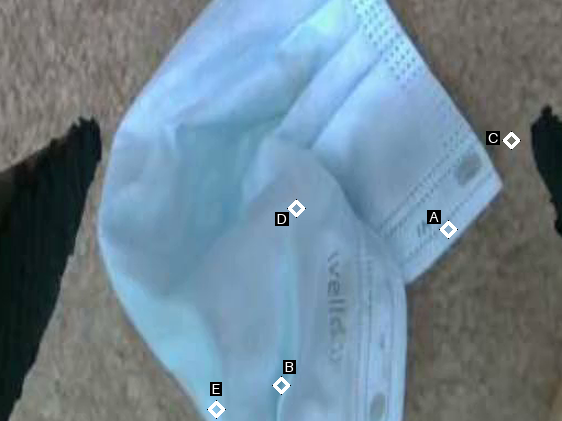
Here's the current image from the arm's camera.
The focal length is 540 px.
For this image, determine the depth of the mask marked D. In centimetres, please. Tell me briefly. That's 15.2 centimetres.
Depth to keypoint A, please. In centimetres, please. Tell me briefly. 15.7 centimetres.
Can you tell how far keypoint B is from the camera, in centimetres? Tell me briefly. About 14.6 centimetres.
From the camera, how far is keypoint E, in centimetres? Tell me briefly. Depth: 14.4 centimetres.
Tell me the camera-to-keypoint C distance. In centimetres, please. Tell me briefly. It's about 15.3 centimetres away.
